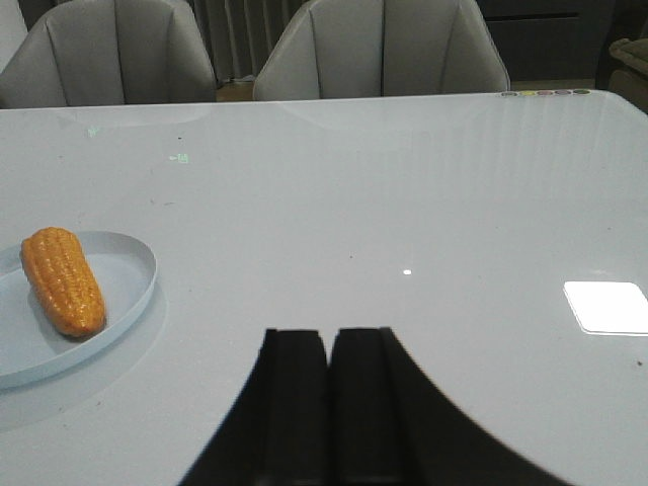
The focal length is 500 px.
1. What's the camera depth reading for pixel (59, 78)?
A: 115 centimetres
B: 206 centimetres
A
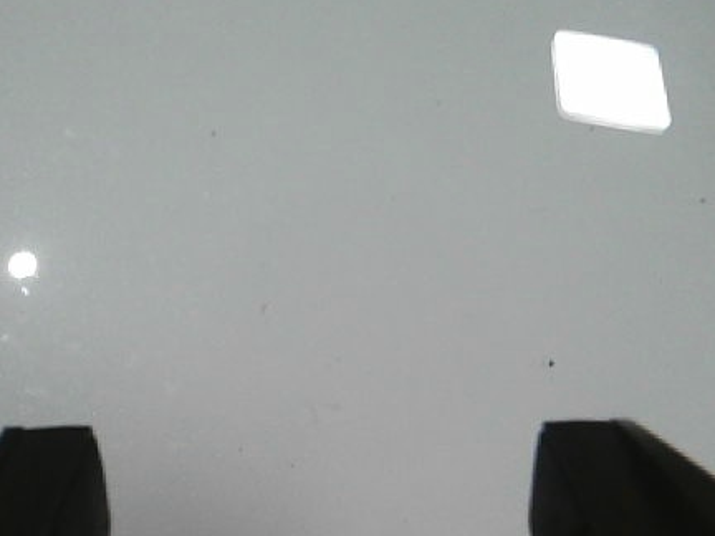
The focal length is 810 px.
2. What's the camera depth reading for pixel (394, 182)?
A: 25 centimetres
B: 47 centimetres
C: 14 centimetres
B
